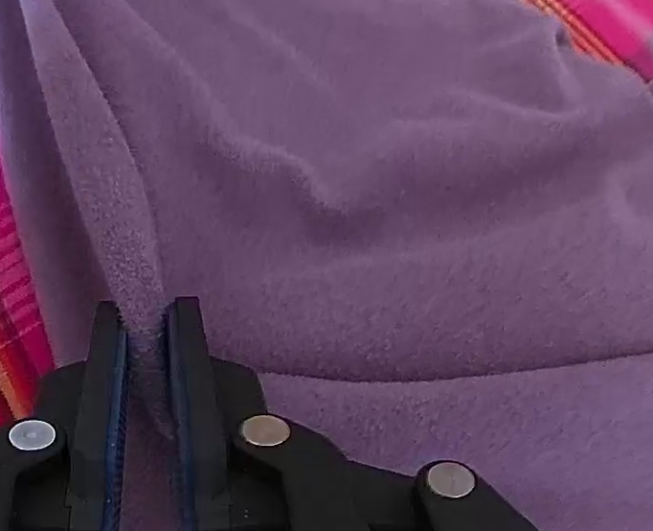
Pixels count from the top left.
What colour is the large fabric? Purple.
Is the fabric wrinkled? Yes, it has folds.
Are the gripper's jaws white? No, they're black.
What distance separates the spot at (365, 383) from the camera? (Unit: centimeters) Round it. 13cm
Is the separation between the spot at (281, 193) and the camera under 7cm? no
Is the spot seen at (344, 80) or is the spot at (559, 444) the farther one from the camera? the spot seen at (344, 80)
